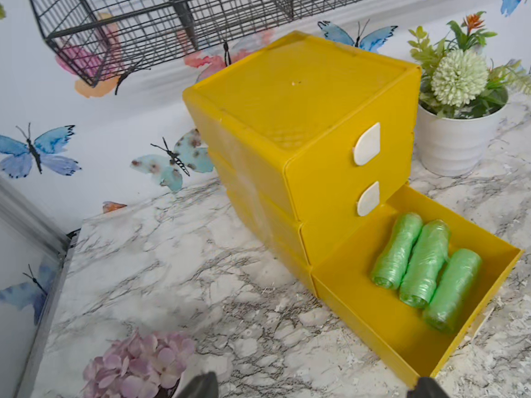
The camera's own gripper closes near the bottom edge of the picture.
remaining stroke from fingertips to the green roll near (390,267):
252 mm
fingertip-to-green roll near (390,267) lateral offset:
right by 103 mm
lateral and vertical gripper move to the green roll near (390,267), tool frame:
right by 103 mm / down by 141 mm
